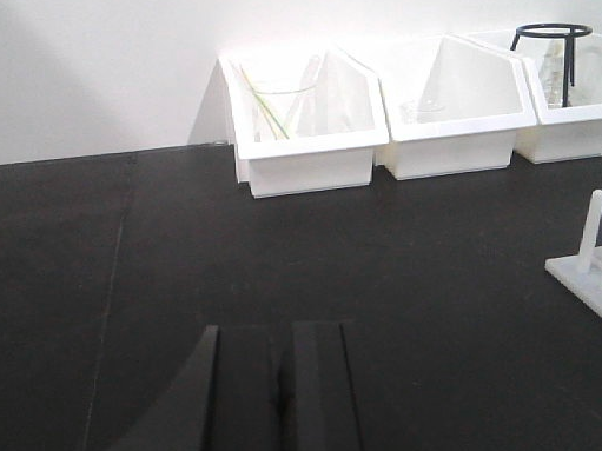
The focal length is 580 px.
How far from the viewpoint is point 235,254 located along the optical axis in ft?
1.670

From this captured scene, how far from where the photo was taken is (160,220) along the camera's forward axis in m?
0.577

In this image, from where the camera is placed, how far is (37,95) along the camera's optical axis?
28.39 inches

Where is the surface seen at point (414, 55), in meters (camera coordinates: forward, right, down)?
(0.787, 0.153, -0.230)

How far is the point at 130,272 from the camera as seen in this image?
19.30 inches

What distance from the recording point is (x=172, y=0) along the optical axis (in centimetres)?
70.3

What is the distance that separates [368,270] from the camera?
0.477m

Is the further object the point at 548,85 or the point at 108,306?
the point at 548,85

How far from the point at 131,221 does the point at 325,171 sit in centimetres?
20.8

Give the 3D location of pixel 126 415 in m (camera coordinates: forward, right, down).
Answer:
(0.344, -0.105, 0.114)

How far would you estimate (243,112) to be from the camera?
1.884 feet

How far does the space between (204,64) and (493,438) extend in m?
0.583

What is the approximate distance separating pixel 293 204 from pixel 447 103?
0.303 m

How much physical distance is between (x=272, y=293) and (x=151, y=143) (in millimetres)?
410

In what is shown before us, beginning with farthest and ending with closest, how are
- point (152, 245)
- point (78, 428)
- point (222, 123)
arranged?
point (222, 123)
point (152, 245)
point (78, 428)

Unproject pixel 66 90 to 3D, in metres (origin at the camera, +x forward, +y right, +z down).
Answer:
(0.725, -0.300, -0.174)

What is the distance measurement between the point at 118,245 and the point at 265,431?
48.1cm

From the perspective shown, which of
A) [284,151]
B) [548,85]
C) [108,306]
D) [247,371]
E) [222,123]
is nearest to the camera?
[247,371]

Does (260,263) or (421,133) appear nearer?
(260,263)

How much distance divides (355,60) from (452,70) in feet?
0.500

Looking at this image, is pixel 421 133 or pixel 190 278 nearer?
pixel 190 278

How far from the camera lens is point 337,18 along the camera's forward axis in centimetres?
75.4

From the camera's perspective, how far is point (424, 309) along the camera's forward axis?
0.426m
